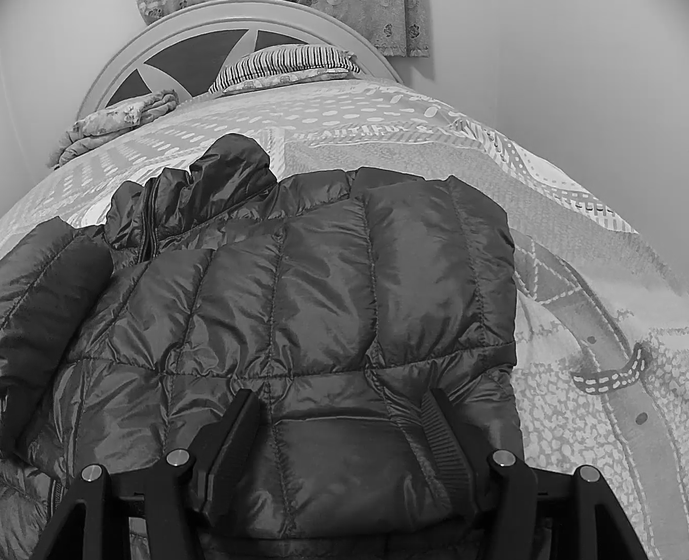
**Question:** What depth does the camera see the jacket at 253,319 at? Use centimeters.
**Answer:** 13.5 cm

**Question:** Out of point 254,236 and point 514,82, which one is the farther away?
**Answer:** point 514,82

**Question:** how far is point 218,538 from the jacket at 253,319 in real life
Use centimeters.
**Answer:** 9.2 cm

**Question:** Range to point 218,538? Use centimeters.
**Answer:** 7.1 cm

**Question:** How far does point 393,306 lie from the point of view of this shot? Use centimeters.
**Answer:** 12.6 cm

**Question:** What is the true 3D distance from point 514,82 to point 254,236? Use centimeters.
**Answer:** 179.9 cm

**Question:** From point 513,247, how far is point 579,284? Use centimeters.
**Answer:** 6.2 cm

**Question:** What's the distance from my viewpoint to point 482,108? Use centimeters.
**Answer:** 149.0 cm

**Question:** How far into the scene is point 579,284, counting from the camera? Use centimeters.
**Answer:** 15.4 cm

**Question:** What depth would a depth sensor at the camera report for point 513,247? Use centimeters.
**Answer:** 14.4 cm

